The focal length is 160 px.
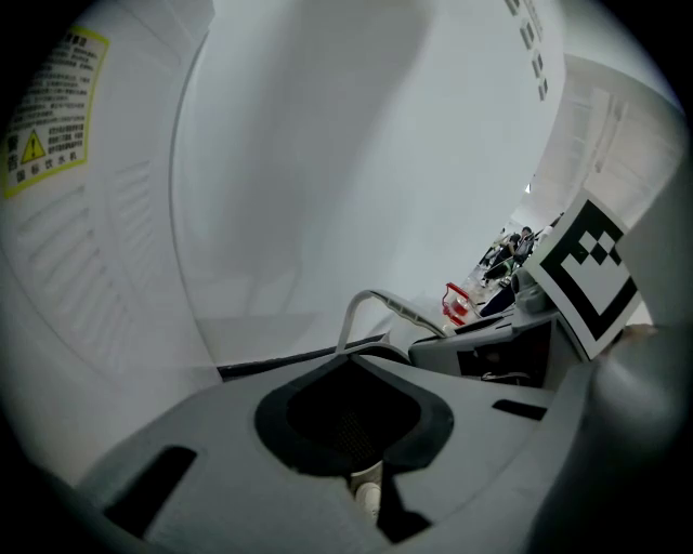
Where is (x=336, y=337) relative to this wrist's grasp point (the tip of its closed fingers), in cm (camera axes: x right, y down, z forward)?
(-4.0, 18.7, 50.3)

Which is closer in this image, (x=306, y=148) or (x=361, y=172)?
(x=306, y=148)

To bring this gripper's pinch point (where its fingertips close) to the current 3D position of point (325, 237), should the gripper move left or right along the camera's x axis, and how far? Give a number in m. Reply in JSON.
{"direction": "left", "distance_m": 0.043}

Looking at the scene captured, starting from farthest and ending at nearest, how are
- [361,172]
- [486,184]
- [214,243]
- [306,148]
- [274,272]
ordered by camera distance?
[486,184] → [274,272] → [361,172] → [214,243] → [306,148]

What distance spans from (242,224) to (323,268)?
0.594 feet

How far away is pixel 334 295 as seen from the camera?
42.6cm

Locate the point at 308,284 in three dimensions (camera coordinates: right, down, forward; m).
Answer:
(-0.081, 0.019, 0.356)

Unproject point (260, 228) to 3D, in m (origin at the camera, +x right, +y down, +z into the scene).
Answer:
(-0.129, -0.072, 0.230)

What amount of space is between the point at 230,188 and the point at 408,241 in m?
0.397

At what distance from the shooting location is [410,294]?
0.645 meters

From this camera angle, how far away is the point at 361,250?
1.176ft

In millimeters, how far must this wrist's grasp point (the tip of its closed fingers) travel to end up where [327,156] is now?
242

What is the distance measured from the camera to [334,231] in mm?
293

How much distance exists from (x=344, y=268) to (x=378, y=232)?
0.368ft

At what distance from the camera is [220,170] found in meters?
0.152

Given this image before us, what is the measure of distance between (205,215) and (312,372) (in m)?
0.240

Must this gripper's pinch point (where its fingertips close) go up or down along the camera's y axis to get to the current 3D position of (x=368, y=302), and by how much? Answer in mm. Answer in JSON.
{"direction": "down", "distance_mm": 36}

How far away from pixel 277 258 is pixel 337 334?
42.4cm

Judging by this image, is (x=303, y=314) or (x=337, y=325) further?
(x=337, y=325)

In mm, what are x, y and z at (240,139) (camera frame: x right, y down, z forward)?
(-123, -162, 140)

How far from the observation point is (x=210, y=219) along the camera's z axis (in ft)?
0.599

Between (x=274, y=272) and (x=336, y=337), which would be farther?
(x=336, y=337)

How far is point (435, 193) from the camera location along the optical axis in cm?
32.9

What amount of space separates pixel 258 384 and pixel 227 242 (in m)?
0.230

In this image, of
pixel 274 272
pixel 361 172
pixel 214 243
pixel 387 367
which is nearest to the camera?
pixel 387 367

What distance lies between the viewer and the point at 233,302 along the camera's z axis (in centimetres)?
29.2

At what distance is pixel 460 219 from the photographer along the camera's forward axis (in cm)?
44.1
